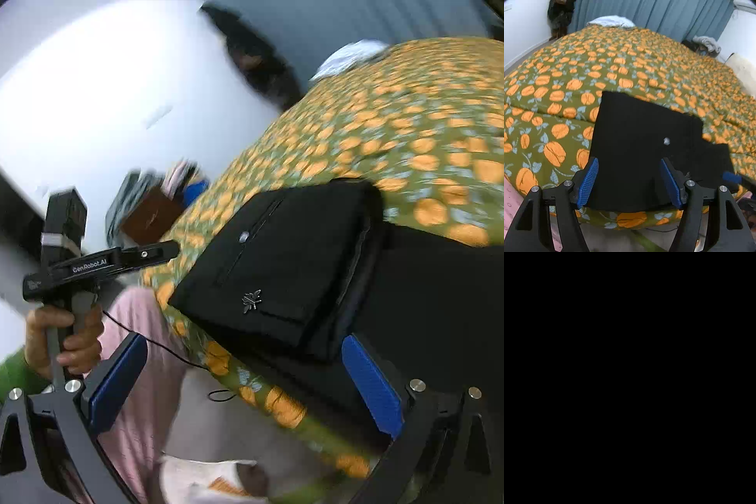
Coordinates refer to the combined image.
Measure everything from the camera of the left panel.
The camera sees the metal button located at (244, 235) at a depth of 259 mm.
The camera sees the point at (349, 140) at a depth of 390 mm.
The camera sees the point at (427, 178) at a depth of 220 mm.
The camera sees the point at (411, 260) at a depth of 168 mm.
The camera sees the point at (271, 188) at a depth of 450 mm.
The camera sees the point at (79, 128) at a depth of 1368 mm.
